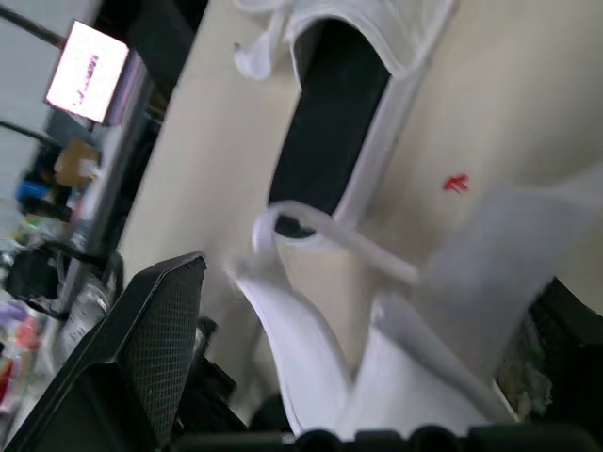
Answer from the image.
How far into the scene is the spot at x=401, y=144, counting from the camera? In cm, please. 20.8 centimetres
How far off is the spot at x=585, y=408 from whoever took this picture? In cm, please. 6.1 centimetres
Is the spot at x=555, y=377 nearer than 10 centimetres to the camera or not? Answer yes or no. yes
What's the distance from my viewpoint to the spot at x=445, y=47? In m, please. 0.204 metres
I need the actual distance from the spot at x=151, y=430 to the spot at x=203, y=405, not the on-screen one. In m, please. 0.158 metres
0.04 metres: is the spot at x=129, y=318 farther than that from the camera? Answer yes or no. yes
